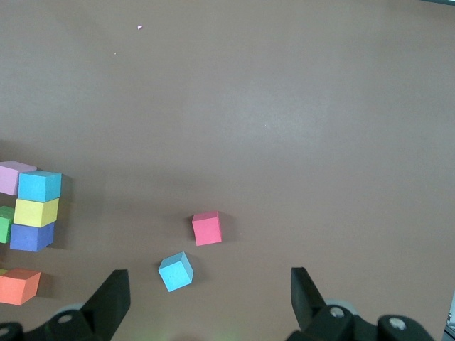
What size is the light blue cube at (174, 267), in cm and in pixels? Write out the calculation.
Real span ≈ 7.4 cm
Edges: (170, 257), (182, 286)
Apparent span = √((182 - 170)² + (286 - 257)²) = 31 px
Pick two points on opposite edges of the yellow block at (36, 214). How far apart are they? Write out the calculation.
Real span ≈ 5.7 cm
Edges: (36, 201), (36, 226)
Apparent span = 226 - 201 = 25 px
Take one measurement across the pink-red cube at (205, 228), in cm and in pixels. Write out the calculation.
Real span ≈ 6.0 cm
Edges: (194, 230), (220, 226)
Apparent span = √((220 - 194)² + (230 - 226)²) = 26 px
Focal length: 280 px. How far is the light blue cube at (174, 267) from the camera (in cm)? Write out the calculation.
Depth = focal length · real span / apparent span = 280 · 7.4 / 31 = 66.8 cm
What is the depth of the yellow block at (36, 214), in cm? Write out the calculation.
Depth = focal length · real span / apparent span = 280 · 5.7 / 25 = 63.8 cm
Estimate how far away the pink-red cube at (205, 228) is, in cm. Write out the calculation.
Depth = focal length · real span / apparent span = 280 · 6.0 / 26 = 64.6 cm
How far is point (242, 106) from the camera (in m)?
0.655
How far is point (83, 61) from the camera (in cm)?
63.7
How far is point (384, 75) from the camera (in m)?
0.650
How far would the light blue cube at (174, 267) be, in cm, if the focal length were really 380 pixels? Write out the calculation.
Depth = focal length · real span / apparent span = 380 · 7.4 / 31 = 90.7 cm
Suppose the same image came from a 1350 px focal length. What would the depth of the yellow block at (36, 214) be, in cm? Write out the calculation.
Depth = focal length · real span / apparent span = 1350 · 5.7 / 25 = 307.8 cm
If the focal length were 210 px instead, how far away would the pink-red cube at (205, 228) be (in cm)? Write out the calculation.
Depth = focal length · real span / apparent span = 210 · 6.0 / 26 = 48.5 cm
